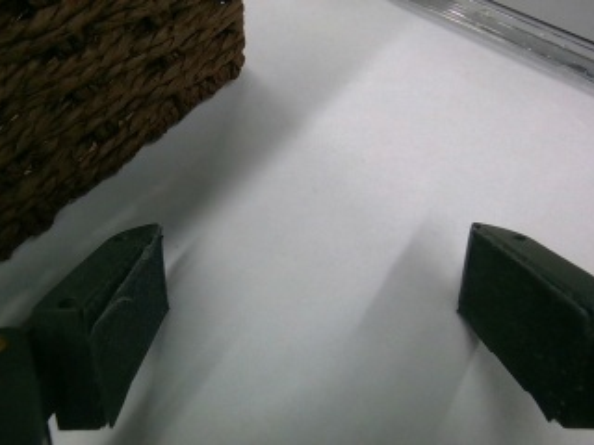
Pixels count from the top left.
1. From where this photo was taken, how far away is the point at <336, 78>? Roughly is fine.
14 cm
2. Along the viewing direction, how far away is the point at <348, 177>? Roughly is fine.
12 cm
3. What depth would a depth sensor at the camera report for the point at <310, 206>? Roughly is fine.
12 cm
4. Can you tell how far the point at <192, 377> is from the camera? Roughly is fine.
9 cm
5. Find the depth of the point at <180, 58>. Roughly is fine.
11 cm
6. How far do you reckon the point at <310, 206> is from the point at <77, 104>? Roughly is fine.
7 cm
